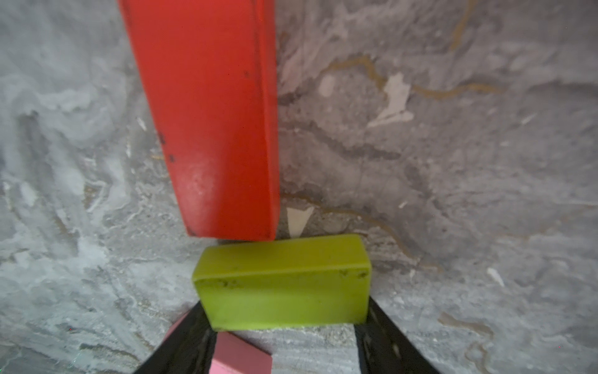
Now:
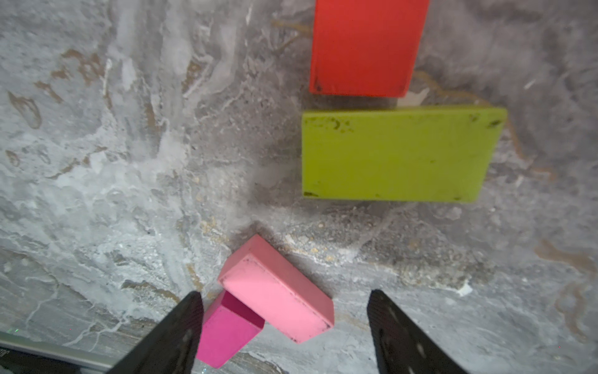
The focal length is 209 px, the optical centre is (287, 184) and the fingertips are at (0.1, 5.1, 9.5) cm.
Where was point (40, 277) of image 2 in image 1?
[1, 342]
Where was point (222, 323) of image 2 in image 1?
out of view
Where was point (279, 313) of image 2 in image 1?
out of view
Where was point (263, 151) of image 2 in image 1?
[176, 252]
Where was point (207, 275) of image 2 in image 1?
[155, 339]
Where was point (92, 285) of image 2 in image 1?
[52, 348]
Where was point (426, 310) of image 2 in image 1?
[356, 361]
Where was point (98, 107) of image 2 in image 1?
[8, 219]
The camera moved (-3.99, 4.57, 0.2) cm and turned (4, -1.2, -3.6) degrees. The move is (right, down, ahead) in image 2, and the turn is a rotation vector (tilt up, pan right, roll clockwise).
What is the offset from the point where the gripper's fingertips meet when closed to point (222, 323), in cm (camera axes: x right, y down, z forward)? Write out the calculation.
In image 1: out of view, so can't triangulate
Depth ≈ 12.2 cm
Right of the camera ≈ -3.8 cm
Down from the camera ≈ 7.6 cm
Offset = (right, down, depth) - fingertips = (-3.8, 7.6, 12.2) - (0.1, 5.1, 9.5) = (-3.9, 2.5, 2.7) cm
Would closing now pinch that exact spot? no
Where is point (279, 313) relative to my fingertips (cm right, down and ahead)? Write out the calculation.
In image 1: out of view, so can't triangulate
Depth ≈ 11.1 cm
Right of the camera ≈ -0.4 cm
Down from the camera ≈ 6.4 cm
Offset = (right, down, depth) - fingertips = (-0.4, 6.4, 11.1) - (0.1, 5.1, 9.5) = (-0.5, 1.3, 1.6) cm
Would closing now pinch that exact spot? no
